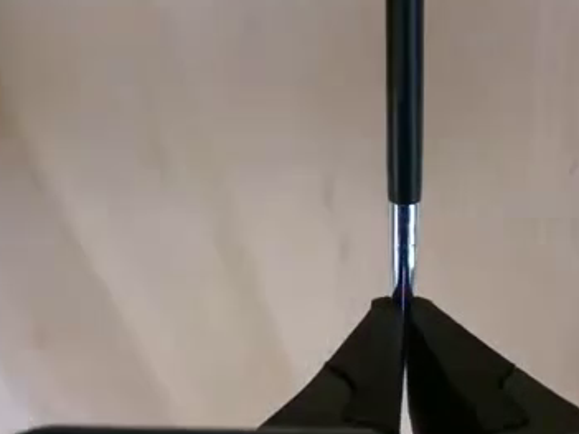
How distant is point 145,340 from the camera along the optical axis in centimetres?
17.5

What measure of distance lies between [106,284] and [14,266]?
0.028 m

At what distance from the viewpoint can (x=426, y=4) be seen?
11.9 cm

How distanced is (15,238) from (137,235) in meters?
0.037

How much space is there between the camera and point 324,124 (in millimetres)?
136

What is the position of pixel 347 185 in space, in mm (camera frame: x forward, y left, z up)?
(142, -16, 8)

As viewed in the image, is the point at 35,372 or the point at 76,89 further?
the point at 35,372

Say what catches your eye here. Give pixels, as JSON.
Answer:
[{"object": "thin paintbrush", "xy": [406, 60]}, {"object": "shiny metal band", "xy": [403, 259]}]

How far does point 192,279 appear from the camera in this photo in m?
0.162

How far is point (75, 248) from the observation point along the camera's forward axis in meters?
0.163

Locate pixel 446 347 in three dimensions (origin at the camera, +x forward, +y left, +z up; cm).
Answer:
(7.9, -2.4, -2.0)

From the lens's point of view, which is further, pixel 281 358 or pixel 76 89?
pixel 281 358

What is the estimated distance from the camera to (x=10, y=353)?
18.5cm

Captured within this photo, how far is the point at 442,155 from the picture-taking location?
0.135 m

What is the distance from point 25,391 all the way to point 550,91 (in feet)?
0.627

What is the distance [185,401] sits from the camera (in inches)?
7.31

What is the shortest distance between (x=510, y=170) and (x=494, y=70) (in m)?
0.027

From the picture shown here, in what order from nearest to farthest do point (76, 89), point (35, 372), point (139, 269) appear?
1. point (76, 89)
2. point (139, 269)
3. point (35, 372)
